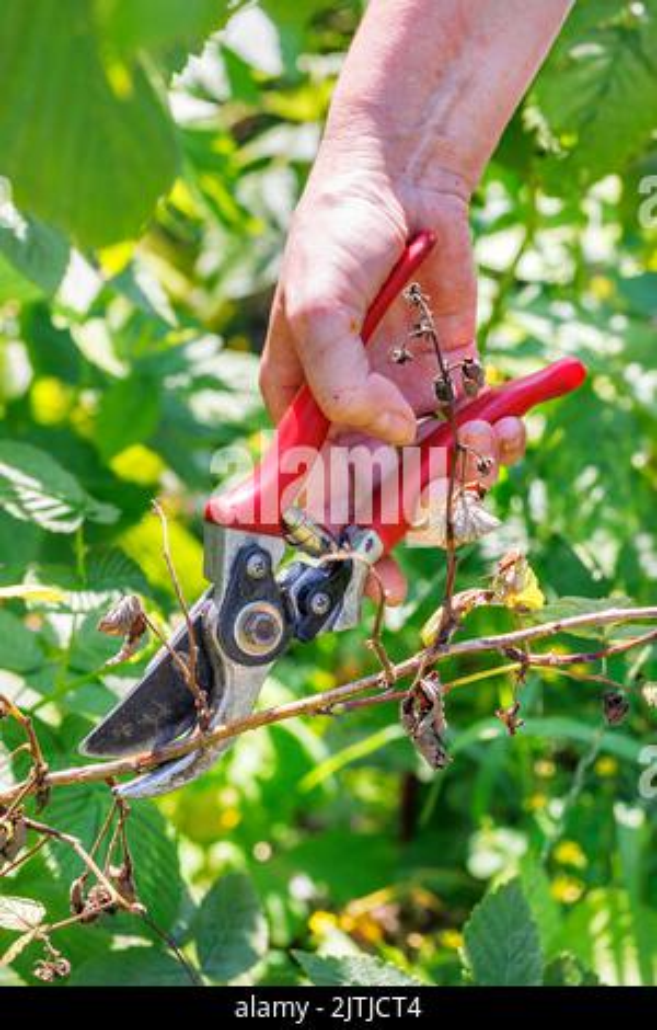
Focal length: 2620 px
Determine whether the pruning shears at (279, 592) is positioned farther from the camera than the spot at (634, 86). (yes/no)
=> no
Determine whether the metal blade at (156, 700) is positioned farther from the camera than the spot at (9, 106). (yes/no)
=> yes
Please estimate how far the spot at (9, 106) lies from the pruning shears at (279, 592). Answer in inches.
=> about 12.7 inches
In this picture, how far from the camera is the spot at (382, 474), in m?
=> about 0.942 metres
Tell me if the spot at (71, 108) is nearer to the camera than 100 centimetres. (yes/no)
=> yes
